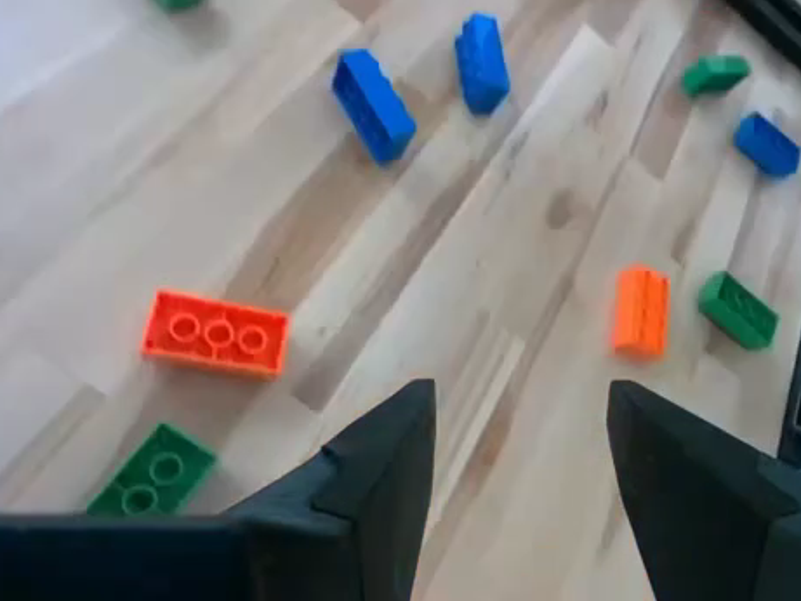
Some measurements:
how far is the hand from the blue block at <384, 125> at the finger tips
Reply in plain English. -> The blue block at <384, 125> lies roughly 11.2 inches from the fingertips.
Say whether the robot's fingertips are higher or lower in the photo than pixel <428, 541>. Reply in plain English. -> The robot's fingertips are higher in the photo.
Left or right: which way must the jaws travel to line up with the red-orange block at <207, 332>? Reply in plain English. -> Relative to the end effector, the red-orange block at <207, 332> falls on the left.
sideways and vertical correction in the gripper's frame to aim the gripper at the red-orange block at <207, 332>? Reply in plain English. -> In the tool frame, pointing the fingers straight at the red-orange block at <207, 332> calls for a shift of 5.7 inches left and 1.9 inches down.
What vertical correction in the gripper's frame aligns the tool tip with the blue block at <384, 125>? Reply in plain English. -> The gripper's vertical error to the blue block at <384, 125>, expressed in its own frame, is 1.7 inches up.
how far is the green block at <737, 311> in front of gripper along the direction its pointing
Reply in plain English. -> The forward distance from the fingertips along the gripper's pointing direction to the green block at <737, 311> is 12.8 inches.
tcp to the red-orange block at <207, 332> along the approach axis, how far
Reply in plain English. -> The fingertips would draw even with the red-orange block at <207, 332> after a forward move of 6.2 inches.
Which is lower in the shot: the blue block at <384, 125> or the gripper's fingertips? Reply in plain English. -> The gripper's fingertips are lower in the shot.
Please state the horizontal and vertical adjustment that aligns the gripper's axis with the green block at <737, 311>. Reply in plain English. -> The sideways and vertical offset from the gripper's axis to the green block at <737, 311> is 7.6 inches right and 3.9 inches down.
